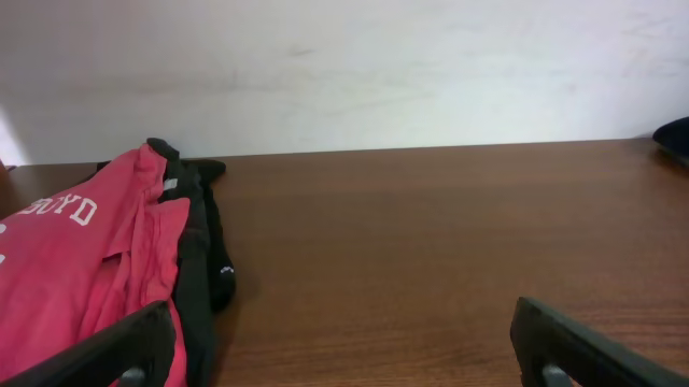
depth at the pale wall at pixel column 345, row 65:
55.5 cm.
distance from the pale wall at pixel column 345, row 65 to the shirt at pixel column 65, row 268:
44.4 cm.
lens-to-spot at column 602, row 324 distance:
29.0 cm.
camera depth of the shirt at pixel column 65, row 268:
31.2 cm.
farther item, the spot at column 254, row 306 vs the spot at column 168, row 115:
The spot at column 168, row 115.
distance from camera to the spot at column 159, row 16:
50.9 cm.
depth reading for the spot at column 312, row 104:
58.5 cm.
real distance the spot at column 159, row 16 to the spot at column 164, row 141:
19.4 cm.
